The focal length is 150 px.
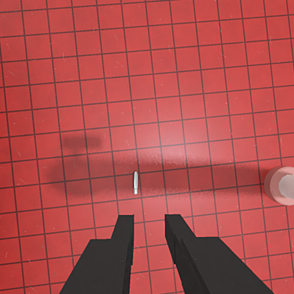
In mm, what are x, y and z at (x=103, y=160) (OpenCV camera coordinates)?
(-101, 32, 351)

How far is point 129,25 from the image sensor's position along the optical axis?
0.373m

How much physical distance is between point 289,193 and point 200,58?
362 millimetres

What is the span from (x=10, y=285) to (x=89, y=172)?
1.027ft

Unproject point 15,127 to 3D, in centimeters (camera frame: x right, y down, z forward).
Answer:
(-30.4, -4.5, 34.3)

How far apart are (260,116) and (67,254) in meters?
0.561

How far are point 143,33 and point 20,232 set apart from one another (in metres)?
0.546

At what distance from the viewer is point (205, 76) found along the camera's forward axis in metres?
0.377

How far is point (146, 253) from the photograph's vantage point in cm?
34.4

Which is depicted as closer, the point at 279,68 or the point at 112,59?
the point at 112,59

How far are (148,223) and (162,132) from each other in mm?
218

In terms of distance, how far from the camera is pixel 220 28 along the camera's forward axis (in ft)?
1.266

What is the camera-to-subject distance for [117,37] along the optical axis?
0.370 metres

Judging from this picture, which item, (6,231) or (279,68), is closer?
(6,231)

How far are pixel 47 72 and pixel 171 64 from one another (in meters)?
0.290

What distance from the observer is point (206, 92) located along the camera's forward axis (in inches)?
14.76

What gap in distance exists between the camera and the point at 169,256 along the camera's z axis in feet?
1.138

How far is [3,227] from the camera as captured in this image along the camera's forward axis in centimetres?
32.8

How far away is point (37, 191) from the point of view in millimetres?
338

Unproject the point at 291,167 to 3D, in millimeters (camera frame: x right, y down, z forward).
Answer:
(332, 49, 357)
